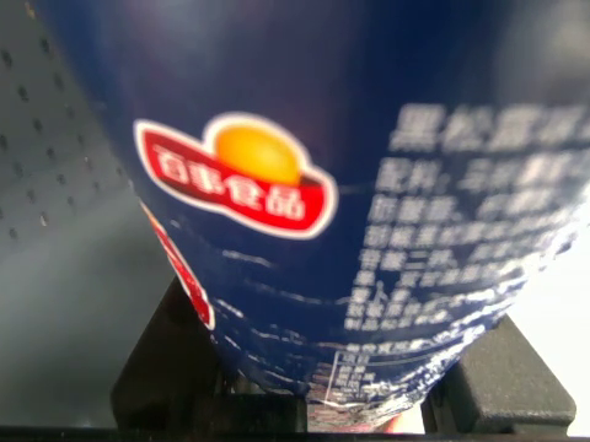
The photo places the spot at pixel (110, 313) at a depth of 269 millimetres.
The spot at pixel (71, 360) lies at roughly 241 millimetres from the camera.
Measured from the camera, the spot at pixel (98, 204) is 343 millimetres away.
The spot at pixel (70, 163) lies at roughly 309 millimetres from the camera.
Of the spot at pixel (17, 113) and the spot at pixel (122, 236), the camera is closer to the spot at pixel (17, 113).
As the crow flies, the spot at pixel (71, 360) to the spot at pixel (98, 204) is 147 millimetres.
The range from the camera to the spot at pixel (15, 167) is 277 millimetres.
